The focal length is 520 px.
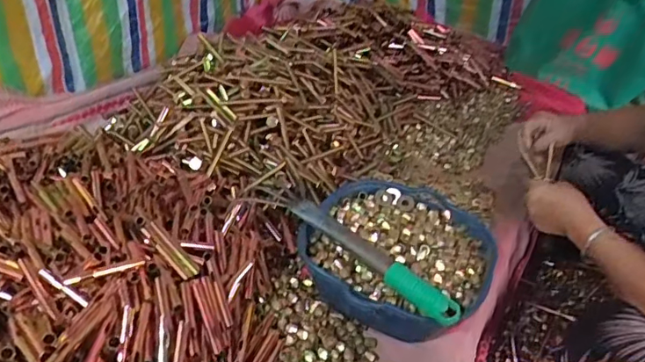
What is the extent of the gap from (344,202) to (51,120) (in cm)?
63.3

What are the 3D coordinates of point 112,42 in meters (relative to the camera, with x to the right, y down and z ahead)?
(-0.476, -0.313, 1.179)

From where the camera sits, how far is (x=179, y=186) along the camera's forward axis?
694 millimetres

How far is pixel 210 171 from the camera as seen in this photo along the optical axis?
2.655 feet

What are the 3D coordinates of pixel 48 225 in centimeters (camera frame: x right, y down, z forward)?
(-33.1, 5.4, 63.1)

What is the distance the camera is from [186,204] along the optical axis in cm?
67.3

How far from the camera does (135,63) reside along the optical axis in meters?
1.26

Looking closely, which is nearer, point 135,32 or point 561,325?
point 561,325

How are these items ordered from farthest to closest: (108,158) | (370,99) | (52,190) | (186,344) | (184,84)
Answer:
1. (370,99)
2. (184,84)
3. (108,158)
4. (52,190)
5. (186,344)

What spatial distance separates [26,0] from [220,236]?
2.255 feet

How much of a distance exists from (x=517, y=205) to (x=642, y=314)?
25.1 cm

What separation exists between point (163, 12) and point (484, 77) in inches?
32.42

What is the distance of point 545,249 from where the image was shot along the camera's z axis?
129.2 centimetres

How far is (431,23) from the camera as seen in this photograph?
1.47 meters

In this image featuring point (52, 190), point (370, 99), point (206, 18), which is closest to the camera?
point (52, 190)

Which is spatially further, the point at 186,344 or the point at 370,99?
the point at 370,99

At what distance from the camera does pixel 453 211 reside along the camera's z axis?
0.70 m

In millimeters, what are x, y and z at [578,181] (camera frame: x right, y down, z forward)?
(517, 1, 1052)

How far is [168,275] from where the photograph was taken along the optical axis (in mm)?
580

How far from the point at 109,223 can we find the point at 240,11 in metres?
1.02

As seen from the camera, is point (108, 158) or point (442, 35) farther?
point (442, 35)

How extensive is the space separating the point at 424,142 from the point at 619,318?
0.49 metres

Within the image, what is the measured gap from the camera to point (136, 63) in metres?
1.26
